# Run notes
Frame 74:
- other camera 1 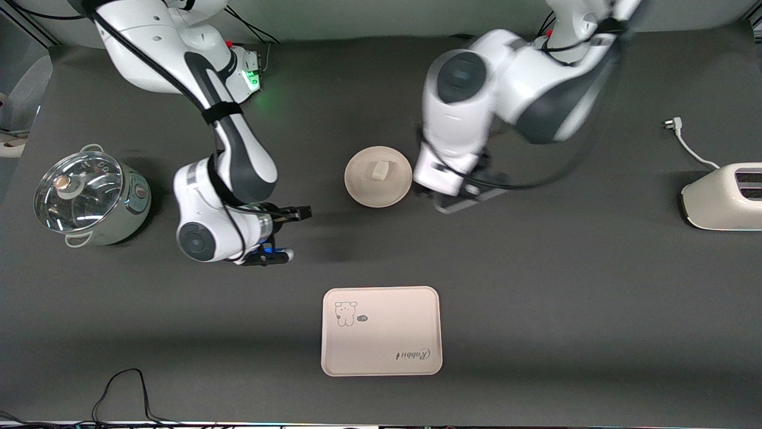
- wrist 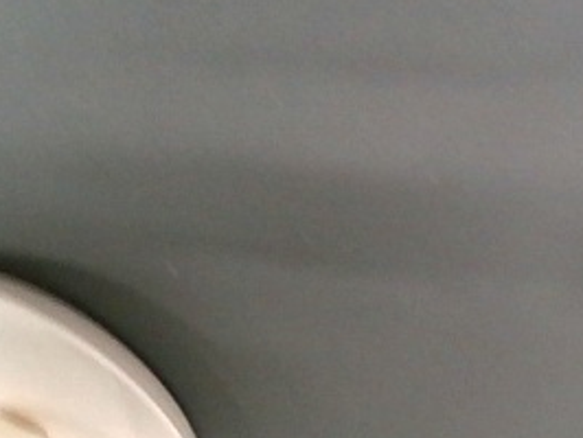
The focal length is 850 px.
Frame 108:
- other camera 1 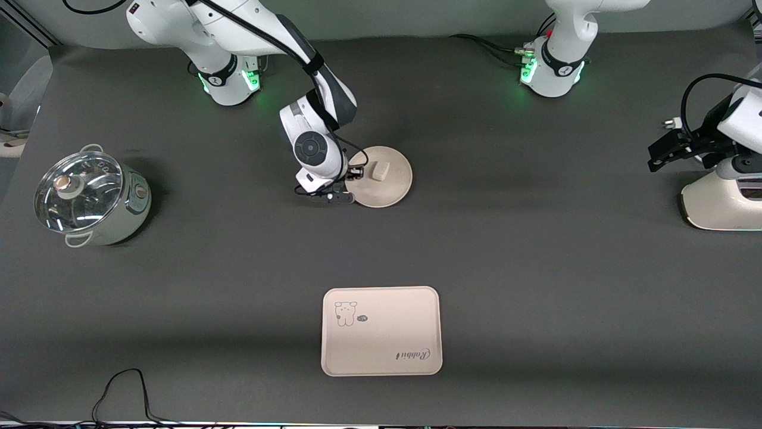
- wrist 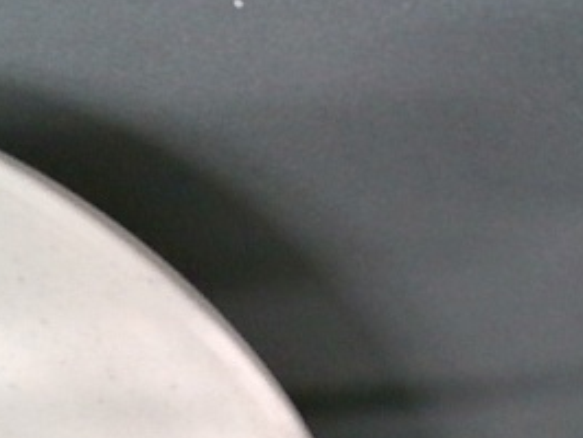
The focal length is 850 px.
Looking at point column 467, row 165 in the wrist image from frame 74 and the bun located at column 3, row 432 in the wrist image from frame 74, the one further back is the bun located at column 3, row 432 in the wrist image from frame 74.
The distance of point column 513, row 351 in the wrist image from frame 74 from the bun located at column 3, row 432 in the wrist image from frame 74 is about 0.245 m.
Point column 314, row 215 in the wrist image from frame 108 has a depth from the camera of 0.147 m.
